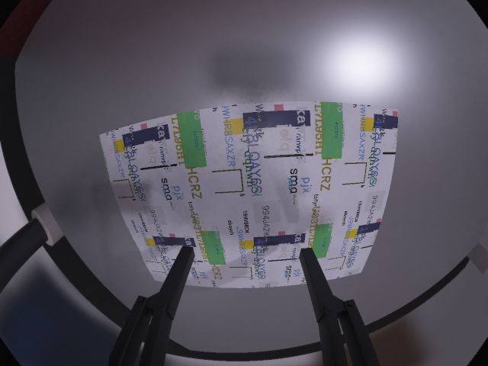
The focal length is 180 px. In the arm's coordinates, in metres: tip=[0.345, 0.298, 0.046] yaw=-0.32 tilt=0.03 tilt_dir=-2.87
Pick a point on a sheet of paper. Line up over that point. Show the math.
Sheet of paper: pixel (255, 188)
Spot straight below the gripper: (248, 231)
Error right in the picture ~ 0.006 m
Error up in the picture ~ 0.044 m
Picture right, in the arm's axes = (cos(yaw), sin(yaw)) = (cos(-0.32), sin(-0.32)) = (0.949, -0.315)
Picture up, in the arm's axes = (-sin(yaw), cos(yaw)) = (0.315, 0.949)
Move = error right * picture right + error up * picture up = 0.006 * (0.949, -0.315) + 0.044 * (0.315, 0.949) = (0.020, 0.040) m
Target = tip + move = (0.345, 0.298) + (0.020, 0.040) = (0.365, 0.338) m
Length of the move = sqrt(0.020**2 + 0.040**2) = 0.045 m
Lined up before the move (within 0.02 m)? 0.045 >= 0.02, so no
